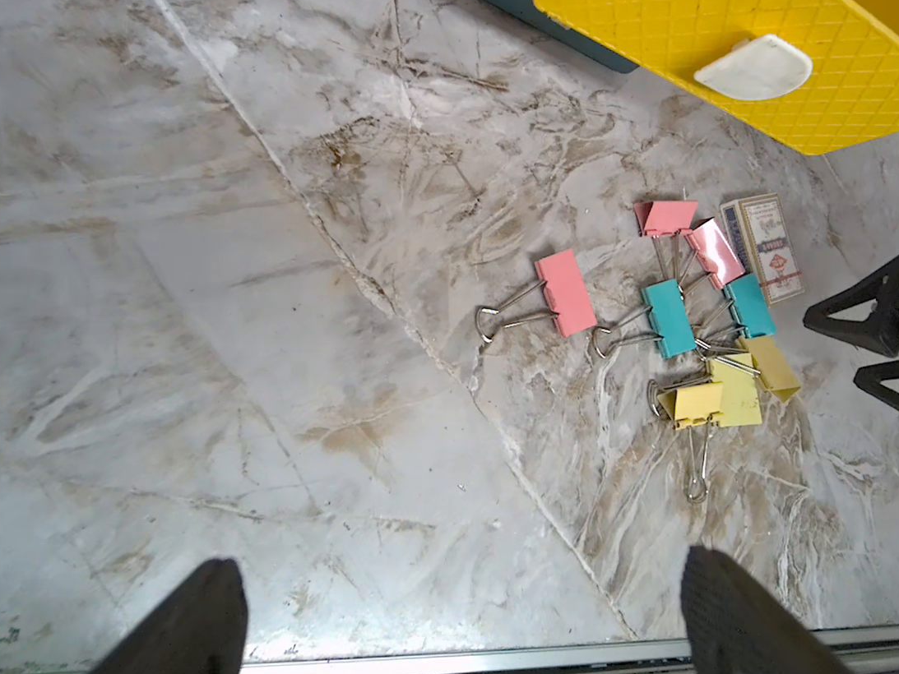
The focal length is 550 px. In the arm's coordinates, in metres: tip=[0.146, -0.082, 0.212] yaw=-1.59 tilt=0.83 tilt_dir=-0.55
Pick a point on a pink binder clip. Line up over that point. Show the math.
Pink binder clip: pixel (707, 240)
Where the gripper would land: (259, 467)
Offset right in the image ~ 0.329 m
Offset up in the image ~ 0.149 m
Image right, in the arm's axes = (cos(yaw), sin(yaw)) = (cos(-1.59), sin(-1.59)) = (-0.019, -1.000)
Image up, in the arm's axes = (-sin(yaw), cos(yaw)) = (1.000, -0.019)
Move = offset right * image right + offset up * image up = 0.329 * (-0.019, -1.000) + 0.149 * (1.000, -0.019) = (0.143, -0.332) m
Goal = tip + move = (0.146, -0.082) + (0.143, -0.332) = (0.289, -0.414) m
Length of the move = sqrt(0.143**2 + (-0.332)**2) = 0.361 m
Lined up before the move (within 0.02 m)? 0.361 >= 0.02, so no
